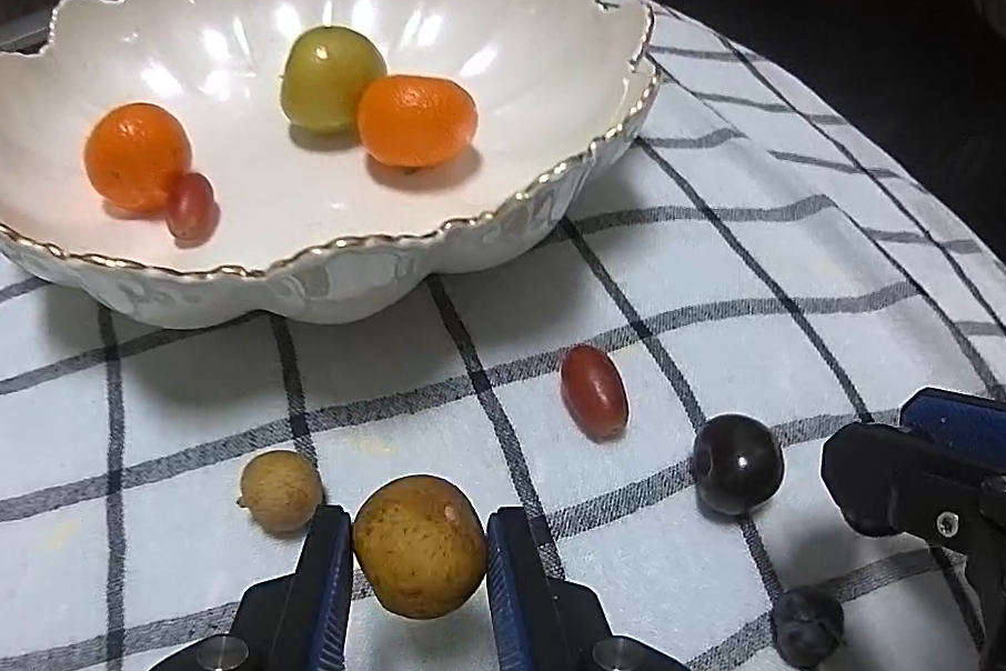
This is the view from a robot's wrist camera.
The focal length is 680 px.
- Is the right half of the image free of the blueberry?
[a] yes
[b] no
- [b] no
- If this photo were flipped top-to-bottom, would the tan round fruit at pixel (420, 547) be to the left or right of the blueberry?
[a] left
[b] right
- [a] left
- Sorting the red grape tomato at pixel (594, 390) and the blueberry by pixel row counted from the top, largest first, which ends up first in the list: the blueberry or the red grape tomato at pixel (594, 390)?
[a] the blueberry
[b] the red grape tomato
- [a] the blueberry
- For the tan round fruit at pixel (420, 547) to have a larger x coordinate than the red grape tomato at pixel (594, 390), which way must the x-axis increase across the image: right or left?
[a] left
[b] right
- [a] left
